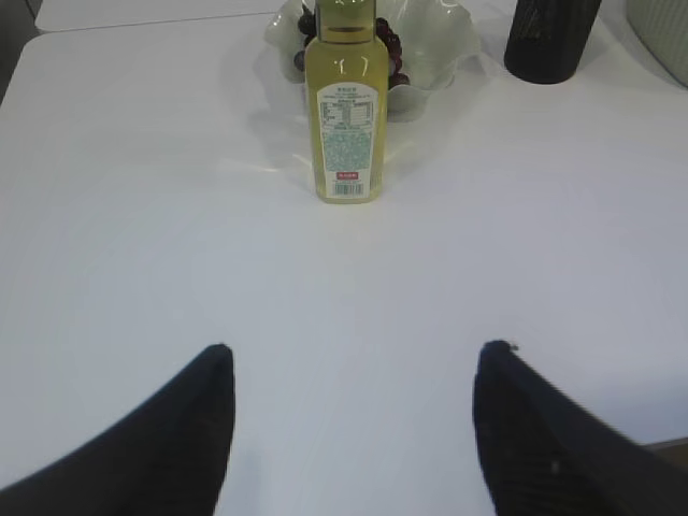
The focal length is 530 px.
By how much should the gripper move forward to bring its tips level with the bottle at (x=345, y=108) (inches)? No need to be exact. 12 in.
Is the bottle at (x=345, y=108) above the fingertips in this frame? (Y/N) Y.
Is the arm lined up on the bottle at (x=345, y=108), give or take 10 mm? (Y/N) N.
